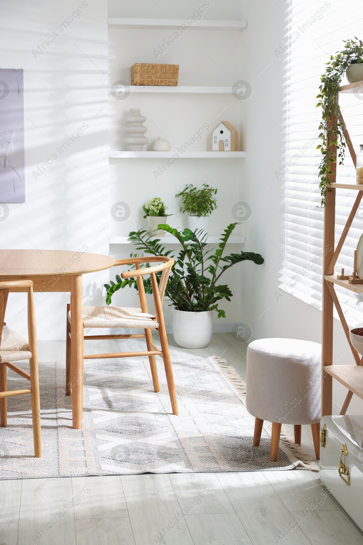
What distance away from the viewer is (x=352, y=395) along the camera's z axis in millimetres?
2213

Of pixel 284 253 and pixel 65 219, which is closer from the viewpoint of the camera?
pixel 284 253

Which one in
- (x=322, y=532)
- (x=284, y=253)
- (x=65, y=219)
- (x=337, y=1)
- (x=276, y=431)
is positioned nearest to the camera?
(x=322, y=532)

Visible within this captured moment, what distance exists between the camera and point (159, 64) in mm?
4004

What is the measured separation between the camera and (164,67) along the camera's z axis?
4020mm

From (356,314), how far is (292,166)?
116 centimetres

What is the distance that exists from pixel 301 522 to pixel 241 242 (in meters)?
2.65

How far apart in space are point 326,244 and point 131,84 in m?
2.66

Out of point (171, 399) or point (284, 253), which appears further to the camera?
point (284, 253)

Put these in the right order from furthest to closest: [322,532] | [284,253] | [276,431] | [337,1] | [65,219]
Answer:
[65,219] → [284,253] → [337,1] → [276,431] → [322,532]

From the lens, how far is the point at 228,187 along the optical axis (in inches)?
176

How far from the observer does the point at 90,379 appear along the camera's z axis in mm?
3287

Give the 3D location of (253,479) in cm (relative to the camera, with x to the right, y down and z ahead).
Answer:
(29, 83, 215)

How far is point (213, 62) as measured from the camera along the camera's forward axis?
4.31m

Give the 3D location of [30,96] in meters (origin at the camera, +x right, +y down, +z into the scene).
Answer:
(-1.11, -1.29, 3.90)

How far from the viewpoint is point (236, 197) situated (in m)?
4.48

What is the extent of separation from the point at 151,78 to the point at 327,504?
3.21m

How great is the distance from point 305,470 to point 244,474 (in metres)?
0.26

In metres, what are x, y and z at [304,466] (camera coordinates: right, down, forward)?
(0.52, 0.82, 2.23)

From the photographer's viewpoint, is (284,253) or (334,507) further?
(284,253)

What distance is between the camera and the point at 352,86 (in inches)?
71.7

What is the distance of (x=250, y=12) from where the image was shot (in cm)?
405

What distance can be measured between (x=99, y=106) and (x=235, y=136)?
1.10 m
